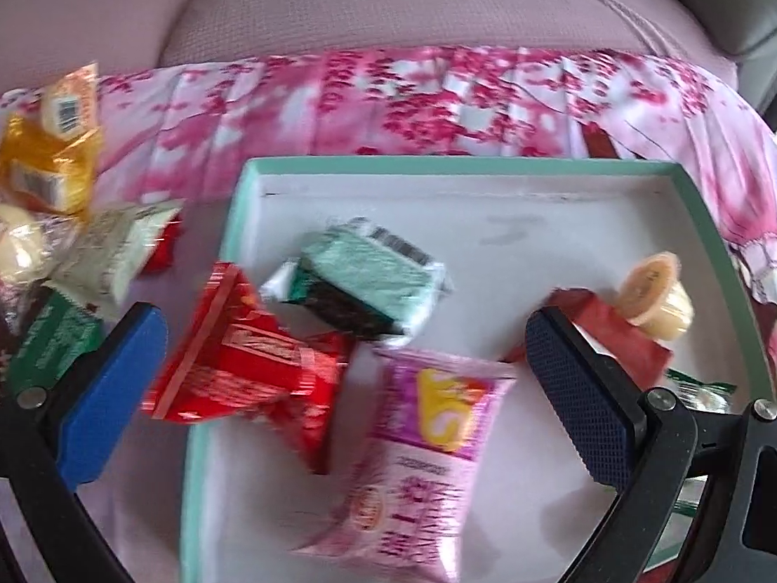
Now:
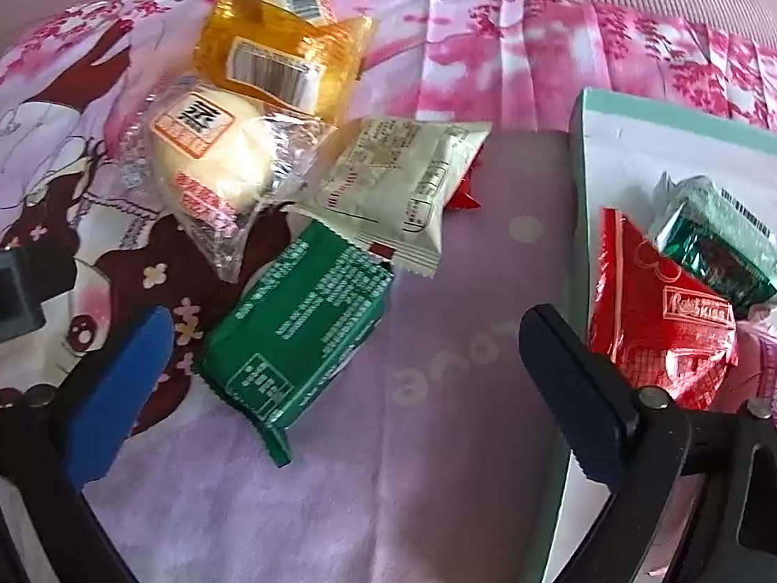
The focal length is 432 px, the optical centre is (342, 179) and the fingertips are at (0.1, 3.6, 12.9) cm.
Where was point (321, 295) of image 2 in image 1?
[56, 339]
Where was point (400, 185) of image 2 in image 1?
[99, 262]
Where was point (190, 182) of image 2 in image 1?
out of view
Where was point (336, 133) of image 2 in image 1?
[79, 223]
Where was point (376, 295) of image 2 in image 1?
[83, 337]
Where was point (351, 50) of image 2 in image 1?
[86, 158]
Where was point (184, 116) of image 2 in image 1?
out of view
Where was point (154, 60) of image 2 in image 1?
out of view
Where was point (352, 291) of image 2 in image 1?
[71, 335]
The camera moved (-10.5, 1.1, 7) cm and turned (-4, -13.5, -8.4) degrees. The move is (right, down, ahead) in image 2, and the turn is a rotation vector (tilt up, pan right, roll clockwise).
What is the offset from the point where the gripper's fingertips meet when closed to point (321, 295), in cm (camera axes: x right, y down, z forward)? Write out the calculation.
Match in image 1: (56, 339)
Lens distortion: too large to triangulate
Depth ≈ 14.4 cm
Right of the camera = (x - centre x) × depth / focal length = (321 - 342) × 14.4 / 432 = -0.7 cm
Down from the camera = (y - centre y) × depth / focal length = (295 - 179) × 14.4 / 432 = 3.9 cm
Offset = (right, down, depth) - fingertips = (-0.7, 3.9, 14.4) - (0.1, 3.6, 12.9) = (-0.8, 0.3, 1.5) cm
Between the fingers? maybe
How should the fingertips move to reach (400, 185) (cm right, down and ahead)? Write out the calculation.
Match in image 1: (99, 262)
Lens distortion: too large to triangulate
Depth ≈ 16.0 cm
Right of the camera = (x - centre x) × depth / focal length = (400 - 342) × 16.0 / 432 = 2.1 cm
Down from the camera = (y - centre y) × depth / focal length = (185 - 179) × 16.0 / 432 = 0.2 cm
Offset = (right, down, depth) - fingertips = (2.1, 0.2, 16.0) - (0.1, 3.6, 12.9) = (2.0, -3.4, 3.1) cm
Between the fingers? no
